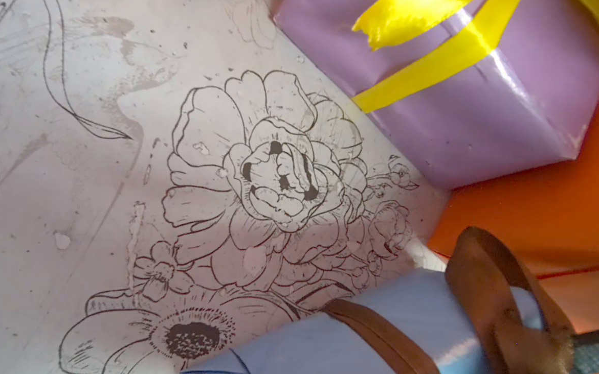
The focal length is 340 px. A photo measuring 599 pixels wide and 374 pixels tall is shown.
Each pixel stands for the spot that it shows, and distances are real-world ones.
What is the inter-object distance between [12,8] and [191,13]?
0.232 ft

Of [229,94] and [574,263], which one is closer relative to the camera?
[574,263]

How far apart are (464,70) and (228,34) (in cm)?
11.1

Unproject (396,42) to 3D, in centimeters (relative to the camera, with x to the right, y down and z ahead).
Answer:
(3.7, -5.2, 13.5)

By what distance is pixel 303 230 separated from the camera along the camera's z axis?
17.7 cm

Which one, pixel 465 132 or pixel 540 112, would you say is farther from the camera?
pixel 465 132

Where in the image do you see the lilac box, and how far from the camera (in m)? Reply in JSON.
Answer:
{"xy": [488, 114], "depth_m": 0.148}

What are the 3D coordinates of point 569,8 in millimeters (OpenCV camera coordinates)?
(116, -72, 152)

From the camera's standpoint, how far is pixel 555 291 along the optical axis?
0.146 meters

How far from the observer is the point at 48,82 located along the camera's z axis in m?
0.142

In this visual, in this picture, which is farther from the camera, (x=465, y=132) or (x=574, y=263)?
(x=465, y=132)

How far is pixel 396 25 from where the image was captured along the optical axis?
130 millimetres

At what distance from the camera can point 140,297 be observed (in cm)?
14.5

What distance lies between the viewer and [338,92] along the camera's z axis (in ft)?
0.641

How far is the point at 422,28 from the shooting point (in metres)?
0.131

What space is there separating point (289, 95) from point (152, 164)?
7.6cm

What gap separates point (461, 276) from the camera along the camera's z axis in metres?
0.124

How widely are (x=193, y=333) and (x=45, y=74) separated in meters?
0.119
